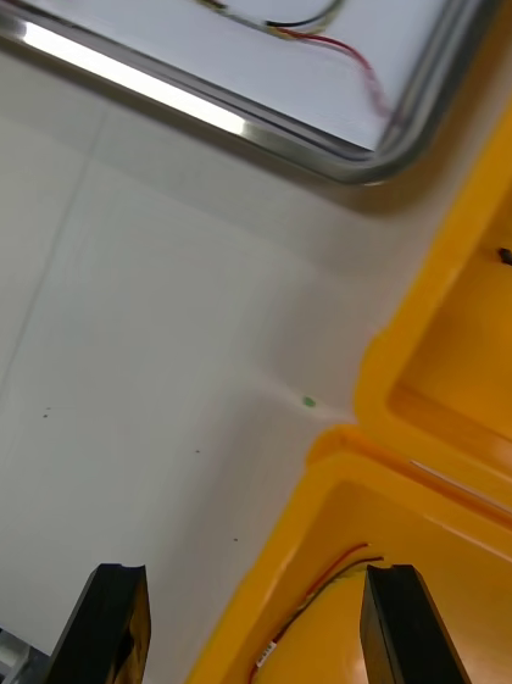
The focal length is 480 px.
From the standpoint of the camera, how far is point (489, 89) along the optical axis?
0.258 metres

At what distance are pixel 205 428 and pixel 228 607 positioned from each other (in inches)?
4.13

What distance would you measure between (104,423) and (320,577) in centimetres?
17.7

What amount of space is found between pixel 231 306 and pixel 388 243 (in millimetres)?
101

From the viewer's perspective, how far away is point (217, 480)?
0.317 meters

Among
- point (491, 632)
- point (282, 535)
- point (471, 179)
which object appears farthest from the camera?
point (491, 632)

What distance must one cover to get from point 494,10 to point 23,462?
0.398 m

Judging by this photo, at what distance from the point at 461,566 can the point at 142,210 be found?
30.0 centimetres

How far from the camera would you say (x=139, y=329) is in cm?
30.8

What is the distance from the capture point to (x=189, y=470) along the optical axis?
0.319 metres

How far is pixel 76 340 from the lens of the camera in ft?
1.035

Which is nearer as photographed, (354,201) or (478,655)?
(354,201)

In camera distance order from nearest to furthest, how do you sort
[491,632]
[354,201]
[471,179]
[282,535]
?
1. [471,179]
2. [282,535]
3. [354,201]
4. [491,632]

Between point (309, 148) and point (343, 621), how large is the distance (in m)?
0.303

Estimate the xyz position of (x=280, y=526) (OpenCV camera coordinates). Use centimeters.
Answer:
(1.3, 9.5, 24.6)

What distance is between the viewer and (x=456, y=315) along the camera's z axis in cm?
27.8

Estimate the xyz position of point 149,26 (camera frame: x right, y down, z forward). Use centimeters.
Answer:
(-6.2, -18.4, 27.9)

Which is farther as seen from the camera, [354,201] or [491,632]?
[491,632]

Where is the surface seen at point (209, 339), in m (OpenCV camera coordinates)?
(-0.029, -0.001, 0.302)

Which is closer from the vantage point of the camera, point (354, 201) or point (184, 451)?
point (354, 201)

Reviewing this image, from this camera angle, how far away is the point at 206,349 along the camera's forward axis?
0.304 meters

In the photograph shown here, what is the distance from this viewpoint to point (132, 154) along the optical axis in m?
0.292

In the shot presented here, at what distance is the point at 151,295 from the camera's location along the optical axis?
0.994ft
